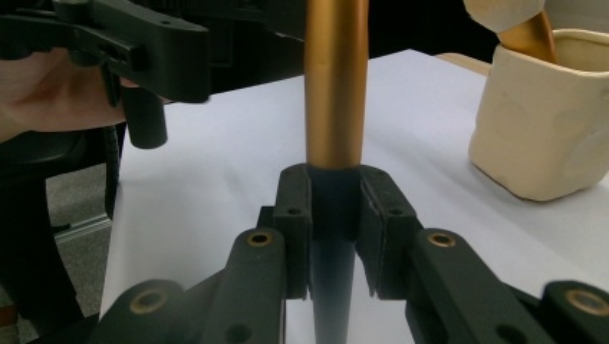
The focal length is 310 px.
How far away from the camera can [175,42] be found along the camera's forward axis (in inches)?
3.36

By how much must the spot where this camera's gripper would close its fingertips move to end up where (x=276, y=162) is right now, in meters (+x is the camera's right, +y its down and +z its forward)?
(-0.038, -0.016, 0.219)

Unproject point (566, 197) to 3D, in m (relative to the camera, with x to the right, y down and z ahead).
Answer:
(0.215, 0.021, 0.253)

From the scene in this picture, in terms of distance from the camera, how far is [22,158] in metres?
0.306

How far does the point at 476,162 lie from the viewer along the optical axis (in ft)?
0.934

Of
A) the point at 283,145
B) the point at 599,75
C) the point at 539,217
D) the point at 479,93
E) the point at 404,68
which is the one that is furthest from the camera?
the point at 404,68

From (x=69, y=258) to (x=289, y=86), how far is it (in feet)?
3.872

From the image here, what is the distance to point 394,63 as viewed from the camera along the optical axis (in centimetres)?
53.1

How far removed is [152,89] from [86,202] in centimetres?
162.5

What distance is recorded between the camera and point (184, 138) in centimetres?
39.0

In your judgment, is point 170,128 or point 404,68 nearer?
point 170,128

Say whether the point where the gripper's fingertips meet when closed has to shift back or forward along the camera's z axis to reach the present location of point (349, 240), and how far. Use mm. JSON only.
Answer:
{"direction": "back", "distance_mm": 24}

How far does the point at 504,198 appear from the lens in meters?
0.258

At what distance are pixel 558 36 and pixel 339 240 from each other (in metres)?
0.282

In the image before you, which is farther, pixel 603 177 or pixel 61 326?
pixel 61 326

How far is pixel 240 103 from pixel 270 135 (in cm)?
11.1

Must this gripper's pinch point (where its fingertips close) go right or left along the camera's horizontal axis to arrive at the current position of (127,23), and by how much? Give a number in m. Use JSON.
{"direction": "left", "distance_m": 0.062}

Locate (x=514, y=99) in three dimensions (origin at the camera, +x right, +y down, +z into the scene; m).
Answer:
(0.155, -0.053, 0.227)

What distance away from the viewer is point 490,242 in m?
0.225

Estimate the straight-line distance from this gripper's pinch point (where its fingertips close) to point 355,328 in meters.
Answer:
0.117

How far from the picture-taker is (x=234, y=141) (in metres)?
0.373

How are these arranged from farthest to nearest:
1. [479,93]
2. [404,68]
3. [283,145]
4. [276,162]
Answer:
[404,68]
[479,93]
[283,145]
[276,162]

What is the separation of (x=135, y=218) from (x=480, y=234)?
28.8 centimetres

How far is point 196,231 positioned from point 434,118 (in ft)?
0.961

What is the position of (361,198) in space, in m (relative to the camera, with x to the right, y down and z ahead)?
(0.016, 0.007, 0.084)

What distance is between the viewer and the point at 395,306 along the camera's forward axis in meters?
0.195

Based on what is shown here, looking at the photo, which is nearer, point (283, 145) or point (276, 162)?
point (276, 162)
